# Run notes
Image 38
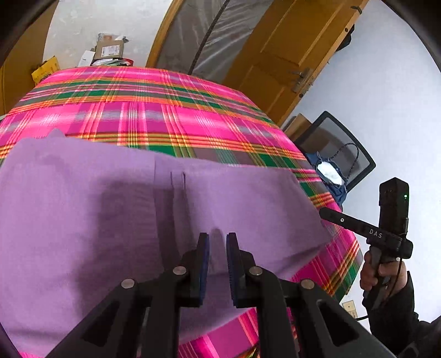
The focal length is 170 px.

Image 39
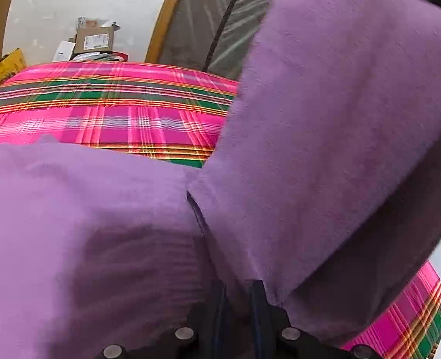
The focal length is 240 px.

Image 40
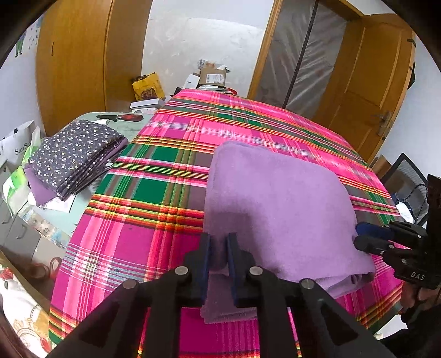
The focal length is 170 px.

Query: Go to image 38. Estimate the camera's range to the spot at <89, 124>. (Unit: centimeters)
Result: 17.7
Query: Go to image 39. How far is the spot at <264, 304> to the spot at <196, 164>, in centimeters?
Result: 18.4
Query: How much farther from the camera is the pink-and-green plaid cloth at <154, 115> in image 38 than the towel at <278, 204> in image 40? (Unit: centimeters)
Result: 9.2
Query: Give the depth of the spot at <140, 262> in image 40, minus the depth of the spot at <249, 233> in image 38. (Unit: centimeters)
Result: -3.7
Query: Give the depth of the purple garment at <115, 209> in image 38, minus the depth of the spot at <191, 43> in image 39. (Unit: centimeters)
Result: -135.0
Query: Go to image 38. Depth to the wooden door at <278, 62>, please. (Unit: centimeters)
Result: 84.6
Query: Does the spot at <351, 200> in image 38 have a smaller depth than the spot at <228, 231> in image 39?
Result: no
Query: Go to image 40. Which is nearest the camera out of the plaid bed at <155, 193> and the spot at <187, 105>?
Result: plaid bed at <155, 193>
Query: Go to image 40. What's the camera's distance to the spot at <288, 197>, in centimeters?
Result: 16.7
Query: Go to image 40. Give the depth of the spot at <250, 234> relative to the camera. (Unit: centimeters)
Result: 13.4
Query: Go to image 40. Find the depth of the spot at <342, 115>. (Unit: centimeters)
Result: 103.4
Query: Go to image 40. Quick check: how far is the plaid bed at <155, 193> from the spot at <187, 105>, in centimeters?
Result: 32.0
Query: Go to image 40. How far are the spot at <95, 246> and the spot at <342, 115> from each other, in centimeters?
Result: 164.2
